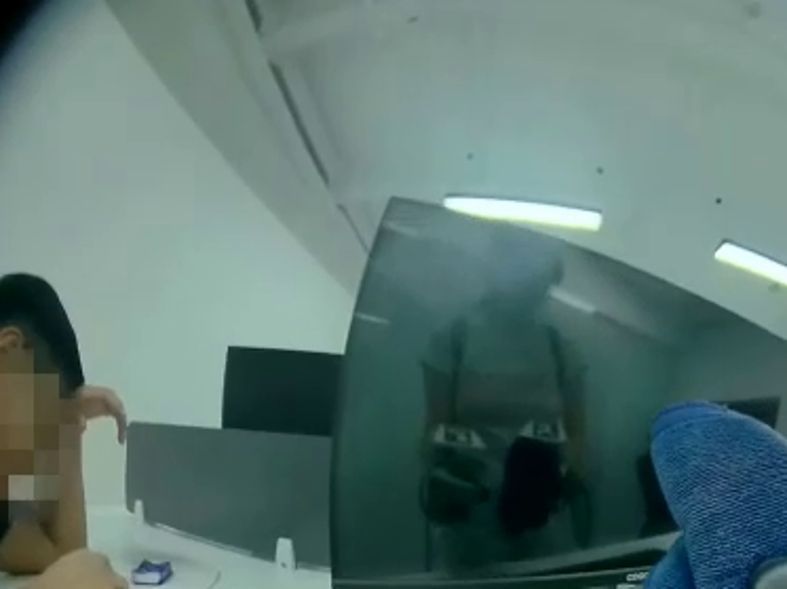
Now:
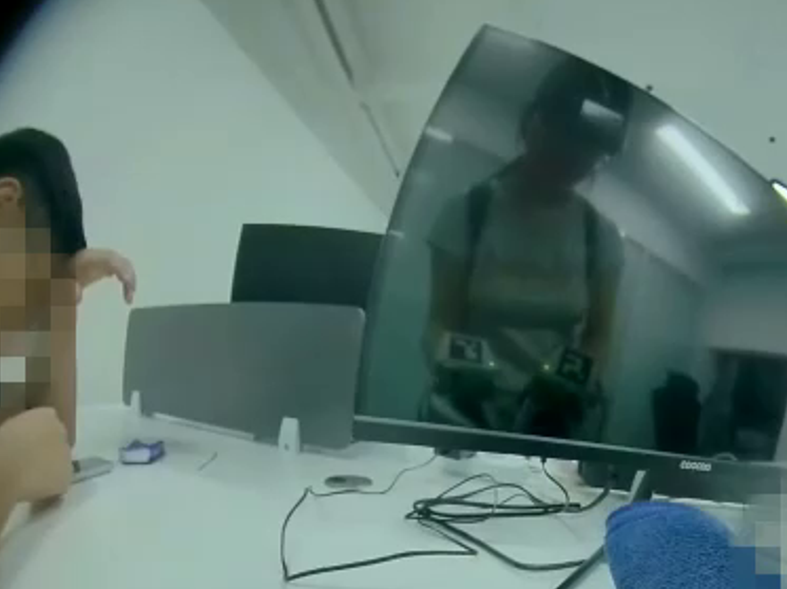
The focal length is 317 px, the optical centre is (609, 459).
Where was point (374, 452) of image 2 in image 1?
hidden
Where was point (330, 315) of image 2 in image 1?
[312, 445]
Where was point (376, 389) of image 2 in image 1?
[347, 556]
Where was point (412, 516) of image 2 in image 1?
out of view
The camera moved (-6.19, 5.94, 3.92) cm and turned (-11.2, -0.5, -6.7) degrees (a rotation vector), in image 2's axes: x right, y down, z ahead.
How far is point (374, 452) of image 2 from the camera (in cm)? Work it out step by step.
Match in image 1: hidden, so can't triangulate
Depth by eye ≈ 48.1 cm
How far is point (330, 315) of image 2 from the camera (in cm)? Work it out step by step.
Match in image 1: (312, 445)
Lens distortion: too large to triangulate
Depth by eye ≈ 38.1 cm
